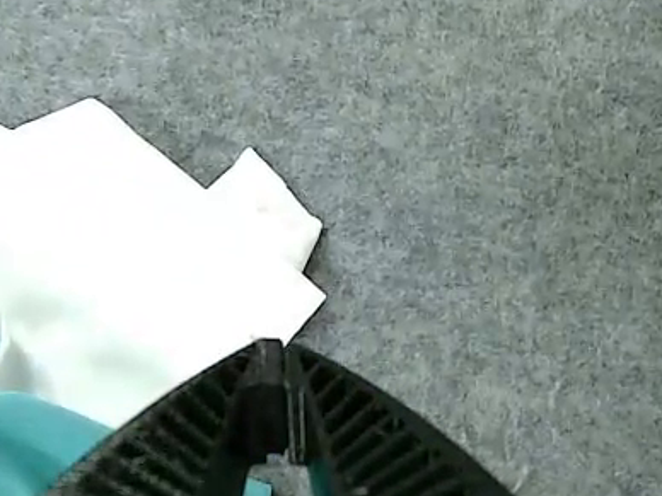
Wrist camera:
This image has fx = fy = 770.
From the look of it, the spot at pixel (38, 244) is 25.0 cm from the camera.
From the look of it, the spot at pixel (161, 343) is 24.8 cm from the camera.
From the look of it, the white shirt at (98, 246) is 25.1 cm from the camera.
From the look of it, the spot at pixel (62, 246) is 25.0 cm from the camera.
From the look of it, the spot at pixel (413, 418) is 10.9 cm from the camera.
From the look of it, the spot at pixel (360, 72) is 26.9 cm from the camera.
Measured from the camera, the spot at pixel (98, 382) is 24.4 cm away.
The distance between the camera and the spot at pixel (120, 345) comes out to 24.7 cm.
